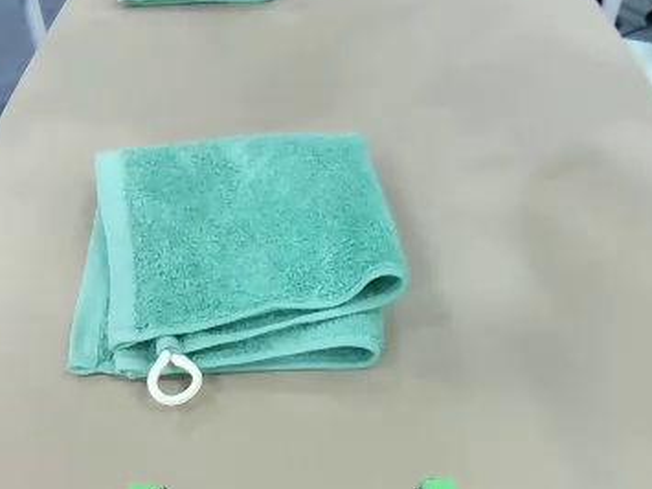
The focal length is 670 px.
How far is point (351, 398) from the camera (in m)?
0.361
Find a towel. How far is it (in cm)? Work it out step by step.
Location: (247, 250)
Endpoints: (88, 261), (399, 247)
Size in pixels = sqrt((399 - 88)**2 + (261 - 247)**2) = 311 px
Actual size ~ 19.9 cm
Distance = focal length * actual size / size in pixels = 670 * 19.9 / 311 = 42.9 cm
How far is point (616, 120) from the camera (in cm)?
51.0
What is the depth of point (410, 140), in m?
0.487
